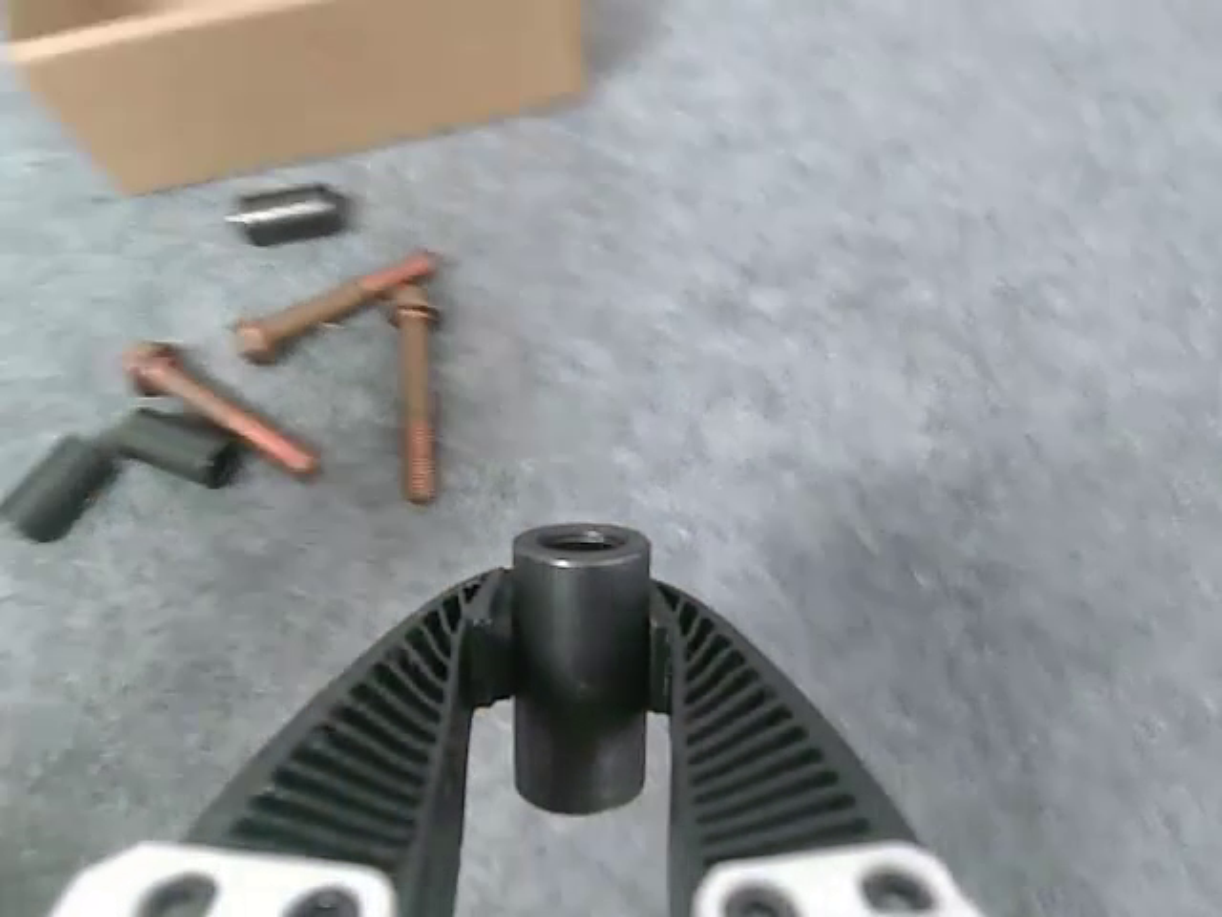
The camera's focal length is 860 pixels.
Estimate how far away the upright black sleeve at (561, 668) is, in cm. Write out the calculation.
Actual size ≈ 1.9 cm
Edge pixels: (512, 668), (650, 668)
Size in pixels = 650 − 512 = 138 px
Depth = focal length × actual size ÷ size in pixels = 860 × 1.9 ÷ 138 = 11.8 cm
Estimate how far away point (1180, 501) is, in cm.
27.7
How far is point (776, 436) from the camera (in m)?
0.290
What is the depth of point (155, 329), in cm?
31.2
